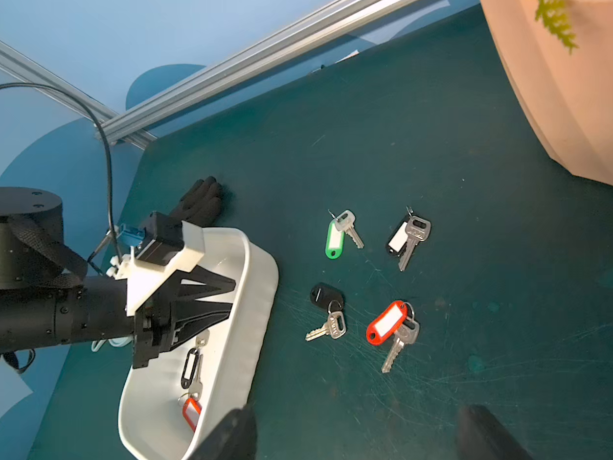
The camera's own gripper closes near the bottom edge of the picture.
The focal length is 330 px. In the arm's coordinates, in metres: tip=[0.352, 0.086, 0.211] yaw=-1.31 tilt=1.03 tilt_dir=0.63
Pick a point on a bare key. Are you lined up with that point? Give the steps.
Bare key: at (419, 226)
Going straight down, the gripper lands at: (493, 432)
Gap right in the image ≈ -0.040 m
Gap up in the image ≈ 0.175 m
Image right, in the arm's axes = (cos(yaw), sin(yaw)) = (cos(-1.31), sin(-1.31)) = (0.258, -0.966)
Image up, in the arm's axes = (-sin(yaw), cos(yaw)) = (0.966, 0.258)
Move = gap right × image right + gap up × image up = -0.040 × (0.258, -0.966) + 0.175 × (0.966, 0.258) = (0.159, 0.084) m
Goal = tip + move = (0.352, 0.086) + (0.159, 0.084) = (0.511, 0.170) m
Distance to move = √(0.159² + 0.084²) = 0.180 m
Lined up (within 0.02 m)? 0.180 ≥ 0.02, so no
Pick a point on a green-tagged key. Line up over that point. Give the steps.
Green-tagged key: at (334, 240)
Going straight down, the gripper lands at: (493, 432)
Gap right in the image ≈ -0.145 m
Gap up in the image ≈ 0.187 m
Image right, in the arm's axes = (cos(yaw), sin(yaw)) = (cos(-1.31), sin(-1.31)) = (0.258, -0.966)
Image up, in the arm's axes = (-sin(yaw), cos(yaw)) = (0.966, 0.258)
Move = gap right × image right + gap up × image up = -0.145 × (0.258, -0.966) + 0.187 × (0.966, 0.258) = (0.143, 0.188) m
Goal = tip + move = (0.352, 0.086) + (0.143, 0.188) = (0.495, 0.274) m
Distance to move = √(0.143² + 0.188²) = 0.236 m
Already lined up (within 0.02 m)? 0.236 ≥ 0.02, so no
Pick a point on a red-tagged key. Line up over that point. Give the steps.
Red-tagged key: at (393, 317)
Going straight down, the gripper lands at: (493, 432)
Gap right in the image ≈ -0.074 m
Gap up in the image ≈ 0.090 m
Image right, in the arm's axes = (cos(yaw), sin(yaw)) = (cos(-1.31), sin(-1.31)) = (0.258, -0.966)
Image up, in the arm's axes = (-sin(yaw), cos(yaw)) = (0.966, 0.258)
Move = gap right × image right + gap up × image up = -0.074 × (0.258, -0.966) + 0.090 × (0.966, 0.258) = (0.068, 0.095) m
Goal = tip + move = (0.352, 0.086) + (0.068, 0.095) = (0.420, 0.181) m
Distance to move = √(0.068² + 0.095²) = 0.117 m
Already lined up (within 0.02 m)? 0.117 ≥ 0.02, so no
